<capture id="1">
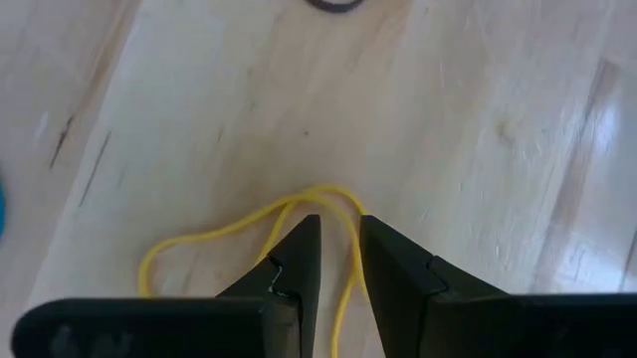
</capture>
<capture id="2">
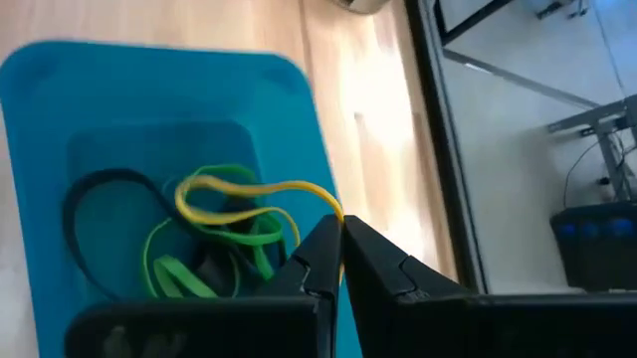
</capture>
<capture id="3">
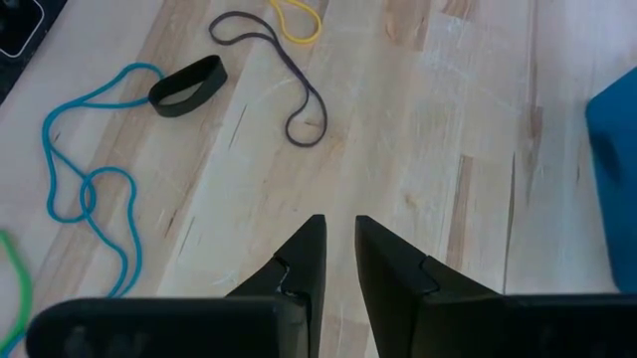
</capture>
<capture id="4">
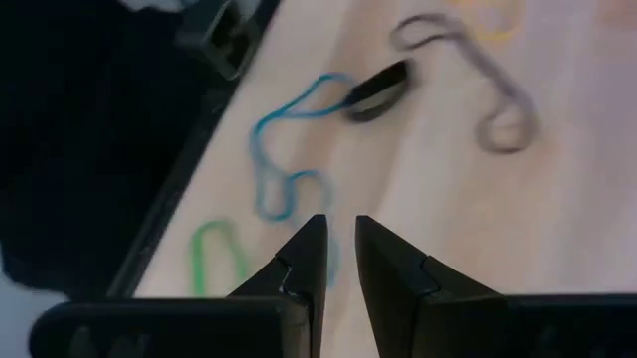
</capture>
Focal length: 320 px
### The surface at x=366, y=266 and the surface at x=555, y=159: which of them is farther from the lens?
The surface at x=555, y=159.

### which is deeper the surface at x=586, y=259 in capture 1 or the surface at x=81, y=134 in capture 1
The surface at x=586, y=259 in capture 1.

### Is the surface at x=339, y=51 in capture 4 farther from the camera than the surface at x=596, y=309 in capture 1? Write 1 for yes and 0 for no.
1

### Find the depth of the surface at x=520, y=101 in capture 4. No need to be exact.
0.21 m.

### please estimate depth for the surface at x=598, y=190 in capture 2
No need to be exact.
2.65 m.

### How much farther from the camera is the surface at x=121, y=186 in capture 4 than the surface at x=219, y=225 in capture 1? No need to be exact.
0.15 m.

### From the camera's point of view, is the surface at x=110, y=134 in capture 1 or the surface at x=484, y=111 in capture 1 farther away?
The surface at x=484, y=111 in capture 1.

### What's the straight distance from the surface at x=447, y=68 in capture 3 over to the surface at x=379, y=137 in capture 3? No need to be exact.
0.09 m.

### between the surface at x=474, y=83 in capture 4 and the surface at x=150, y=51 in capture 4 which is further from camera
The surface at x=150, y=51 in capture 4.

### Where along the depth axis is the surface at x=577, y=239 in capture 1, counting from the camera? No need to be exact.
0.14 m.

